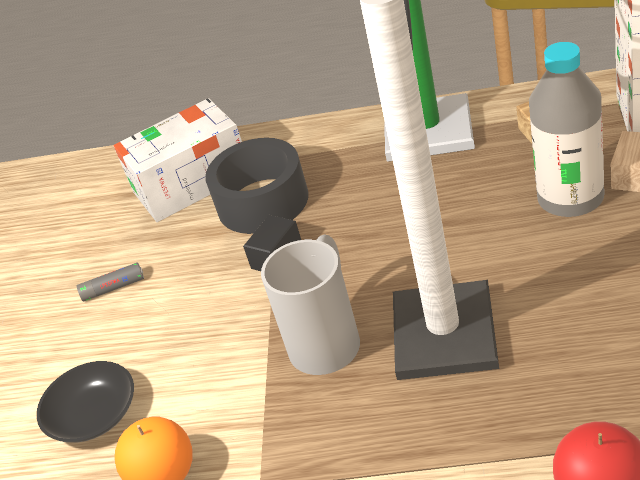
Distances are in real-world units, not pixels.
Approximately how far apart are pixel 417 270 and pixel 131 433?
264 millimetres

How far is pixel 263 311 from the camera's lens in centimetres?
96.1

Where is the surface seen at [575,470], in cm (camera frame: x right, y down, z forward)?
(17.7, 15.9, 70.2)

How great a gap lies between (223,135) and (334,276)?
31.0 centimetres

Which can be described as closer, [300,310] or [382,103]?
[382,103]

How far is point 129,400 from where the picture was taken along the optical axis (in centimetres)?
88.5

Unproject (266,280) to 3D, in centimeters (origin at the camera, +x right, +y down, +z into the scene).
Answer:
(-4.5, 3.4, 84.9)

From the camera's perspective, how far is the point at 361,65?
2.67 meters

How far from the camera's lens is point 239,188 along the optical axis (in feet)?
3.62

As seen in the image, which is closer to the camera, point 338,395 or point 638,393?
point 638,393

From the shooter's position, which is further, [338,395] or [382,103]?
[338,395]

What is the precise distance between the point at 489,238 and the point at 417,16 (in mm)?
232

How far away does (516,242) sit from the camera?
0.96 metres

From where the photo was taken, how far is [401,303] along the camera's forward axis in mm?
908

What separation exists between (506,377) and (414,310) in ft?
0.34

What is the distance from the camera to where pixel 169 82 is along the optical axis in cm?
280.9

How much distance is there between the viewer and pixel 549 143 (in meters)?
0.92

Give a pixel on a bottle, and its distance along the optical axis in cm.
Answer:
(567, 135), 90.3 cm
